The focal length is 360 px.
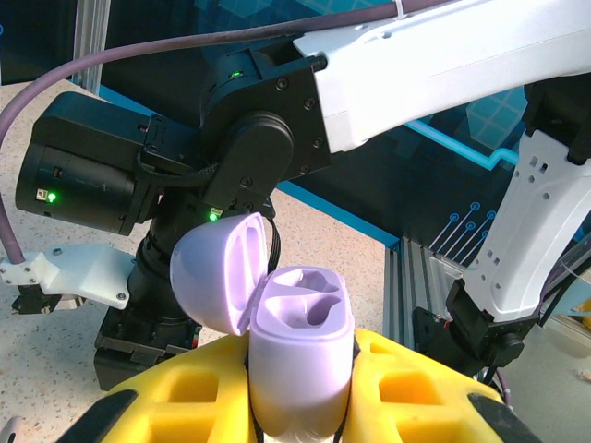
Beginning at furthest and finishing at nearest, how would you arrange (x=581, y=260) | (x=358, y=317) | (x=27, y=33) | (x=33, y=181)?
1. (x=581, y=260)
2. (x=27, y=33)
3. (x=358, y=317)
4. (x=33, y=181)

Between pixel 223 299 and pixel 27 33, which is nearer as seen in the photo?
pixel 223 299

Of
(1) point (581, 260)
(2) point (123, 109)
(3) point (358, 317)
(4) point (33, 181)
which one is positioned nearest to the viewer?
(4) point (33, 181)

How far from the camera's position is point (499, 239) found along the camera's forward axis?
13.49 inches

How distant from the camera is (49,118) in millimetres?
172

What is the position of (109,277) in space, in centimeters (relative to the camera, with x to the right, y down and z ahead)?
(-13.2, 4.0, 25.3)

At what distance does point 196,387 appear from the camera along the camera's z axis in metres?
0.07

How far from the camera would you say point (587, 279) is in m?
0.67

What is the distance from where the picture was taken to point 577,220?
30.1cm

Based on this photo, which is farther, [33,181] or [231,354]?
[33,181]

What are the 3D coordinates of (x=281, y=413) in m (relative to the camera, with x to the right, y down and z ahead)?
(-0.003, 0.035, 0.065)

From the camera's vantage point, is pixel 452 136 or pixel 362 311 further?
pixel 452 136

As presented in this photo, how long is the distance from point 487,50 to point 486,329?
0.984ft

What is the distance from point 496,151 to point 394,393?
26.70 inches

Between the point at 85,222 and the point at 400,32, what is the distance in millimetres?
197

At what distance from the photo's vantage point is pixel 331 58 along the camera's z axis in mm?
174

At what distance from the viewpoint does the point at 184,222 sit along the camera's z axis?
21.6 centimetres

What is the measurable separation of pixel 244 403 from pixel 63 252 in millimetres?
254

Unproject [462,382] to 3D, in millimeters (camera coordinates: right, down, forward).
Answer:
(30, 29, 65)

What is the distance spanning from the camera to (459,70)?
0.634ft

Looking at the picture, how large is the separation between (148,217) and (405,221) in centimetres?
60.2

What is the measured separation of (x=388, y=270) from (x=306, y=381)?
0.60 meters

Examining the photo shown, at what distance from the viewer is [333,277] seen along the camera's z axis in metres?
0.09
